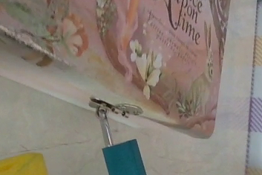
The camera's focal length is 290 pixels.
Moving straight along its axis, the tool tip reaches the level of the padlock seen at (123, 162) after 2.5 in.
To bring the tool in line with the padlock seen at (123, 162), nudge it left.
